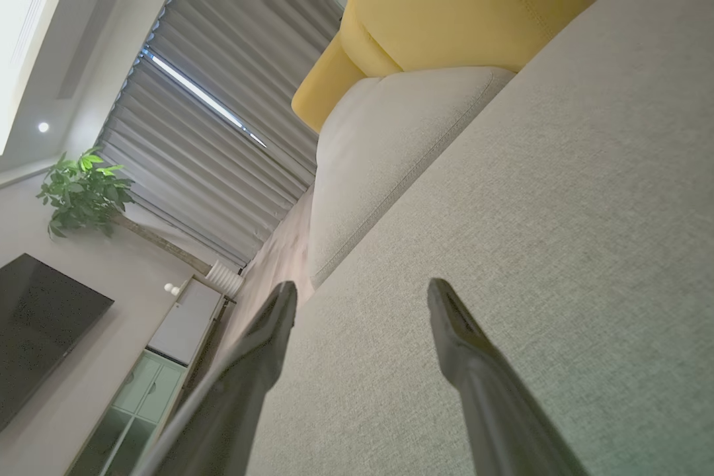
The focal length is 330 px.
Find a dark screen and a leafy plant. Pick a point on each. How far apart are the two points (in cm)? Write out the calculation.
Dark screen: pixel (7, 336), depth ≈ 189.3 cm
Leafy plant: pixel (84, 192), depth ≈ 276.2 cm
Offset across the image ≈ 109.4 cm
Depth offset = 276.2 - 189.3 = 86.9 cm
Straight-line distance = √(offset across the image² + depth offset²) = √(109.4² + 86.9²) = 139.7 cm
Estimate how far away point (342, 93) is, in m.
2.514
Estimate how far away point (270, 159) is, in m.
3.576
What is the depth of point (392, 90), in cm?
100.7
